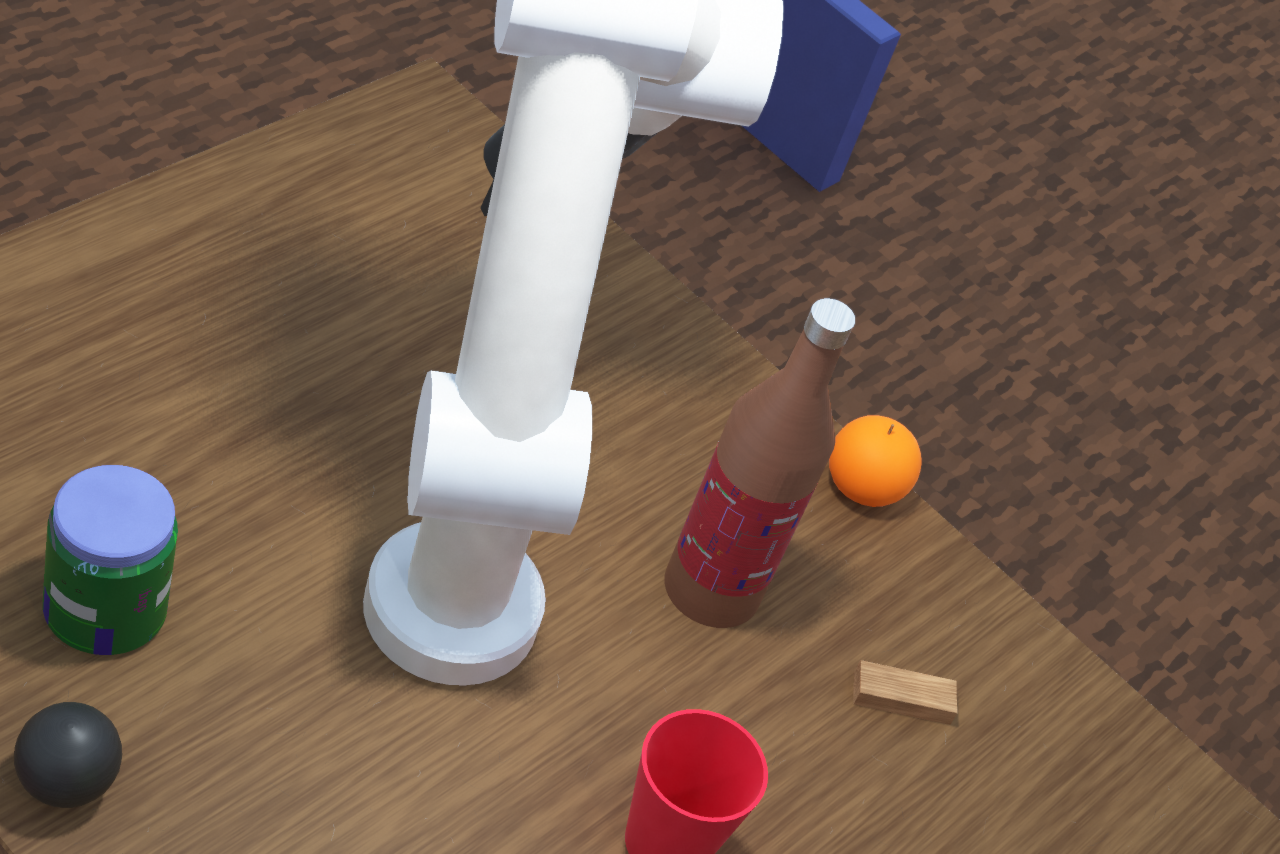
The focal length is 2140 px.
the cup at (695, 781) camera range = 4.8 ft
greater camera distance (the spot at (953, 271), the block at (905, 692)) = the spot at (953, 271)
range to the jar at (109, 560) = 4.5 ft
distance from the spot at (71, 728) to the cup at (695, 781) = 1.4 ft
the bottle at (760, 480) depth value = 4.8 ft
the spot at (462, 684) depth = 4.9 ft
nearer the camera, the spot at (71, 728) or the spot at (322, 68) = the spot at (71, 728)
